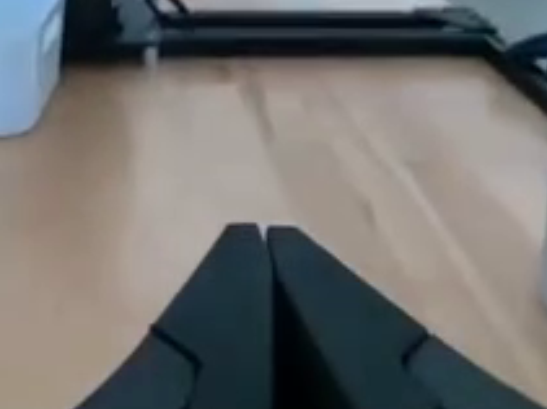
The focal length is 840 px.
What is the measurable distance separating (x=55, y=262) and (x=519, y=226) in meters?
0.284

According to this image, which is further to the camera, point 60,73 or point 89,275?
point 60,73

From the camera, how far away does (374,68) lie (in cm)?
75.4

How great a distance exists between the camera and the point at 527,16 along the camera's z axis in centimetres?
370.7

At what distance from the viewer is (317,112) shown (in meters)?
0.661

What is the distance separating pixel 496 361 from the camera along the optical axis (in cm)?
43.0

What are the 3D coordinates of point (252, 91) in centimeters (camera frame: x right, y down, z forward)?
(-1.8, -9.3, 68.6)

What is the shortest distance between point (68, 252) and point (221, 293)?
1.314 ft

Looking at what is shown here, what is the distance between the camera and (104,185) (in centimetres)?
53.8

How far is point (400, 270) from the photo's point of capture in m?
0.487

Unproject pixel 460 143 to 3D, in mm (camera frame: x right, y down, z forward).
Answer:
(136, -46, 637)

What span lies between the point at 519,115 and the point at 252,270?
63.4 cm

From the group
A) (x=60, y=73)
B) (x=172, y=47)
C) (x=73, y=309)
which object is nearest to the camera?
(x=73, y=309)

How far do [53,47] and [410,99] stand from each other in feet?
0.952

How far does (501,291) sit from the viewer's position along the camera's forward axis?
0.479 m

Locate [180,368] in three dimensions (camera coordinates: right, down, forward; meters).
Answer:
(-0.008, 0.013, 0.069)

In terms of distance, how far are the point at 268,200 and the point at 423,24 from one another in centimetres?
35.8

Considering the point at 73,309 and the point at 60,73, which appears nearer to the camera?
the point at 73,309

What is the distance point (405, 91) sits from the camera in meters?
0.712

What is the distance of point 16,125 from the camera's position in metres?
0.578

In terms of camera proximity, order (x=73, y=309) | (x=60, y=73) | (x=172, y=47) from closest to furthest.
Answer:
(x=73, y=309) → (x=60, y=73) → (x=172, y=47)
